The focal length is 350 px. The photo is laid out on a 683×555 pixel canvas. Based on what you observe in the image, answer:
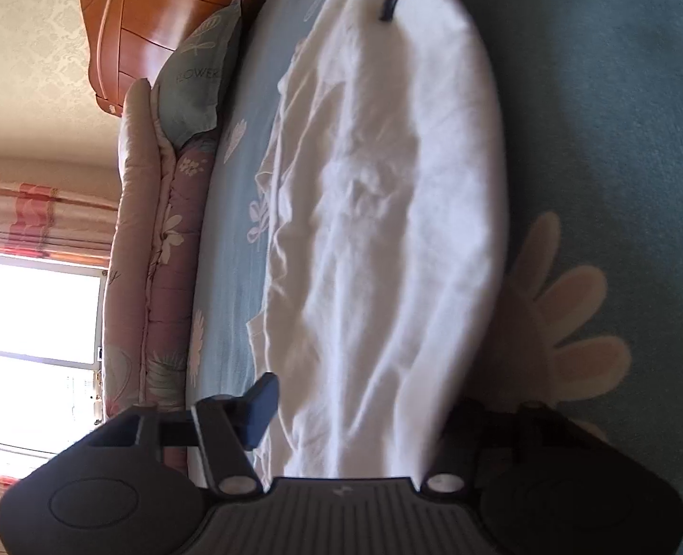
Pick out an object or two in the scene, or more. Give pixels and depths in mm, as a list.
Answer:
- wooden headboard (155,29): 824 mm
- blue flowered bedsheet (620,134): 75 mm
- white garment (383,225): 166 mm
- teal pillow (199,77): 696 mm
- rolled pink floral quilt (155,243): 784 mm

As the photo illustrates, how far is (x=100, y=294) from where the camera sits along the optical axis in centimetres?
201.7

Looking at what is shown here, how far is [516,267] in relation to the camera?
4.22 inches

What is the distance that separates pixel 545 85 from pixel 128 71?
1519mm

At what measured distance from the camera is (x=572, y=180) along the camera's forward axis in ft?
0.30

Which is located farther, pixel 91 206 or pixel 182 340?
pixel 91 206

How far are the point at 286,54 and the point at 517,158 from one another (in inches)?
16.80

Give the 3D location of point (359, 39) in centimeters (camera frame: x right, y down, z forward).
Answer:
(1.2, -15.9, 19.7)

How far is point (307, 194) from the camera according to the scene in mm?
234

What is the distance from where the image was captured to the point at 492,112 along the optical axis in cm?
11.4

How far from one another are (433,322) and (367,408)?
2.11 inches

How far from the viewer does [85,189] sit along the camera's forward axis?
6.347 ft

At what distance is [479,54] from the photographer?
4.63 inches

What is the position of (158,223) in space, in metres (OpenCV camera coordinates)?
(-0.456, -0.139, 0.791)

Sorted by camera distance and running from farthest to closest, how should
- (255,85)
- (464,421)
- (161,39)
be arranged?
1. (161,39)
2. (255,85)
3. (464,421)

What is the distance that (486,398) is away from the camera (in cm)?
10.9

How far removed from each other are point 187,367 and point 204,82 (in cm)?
66.5

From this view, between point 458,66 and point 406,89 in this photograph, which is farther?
point 406,89
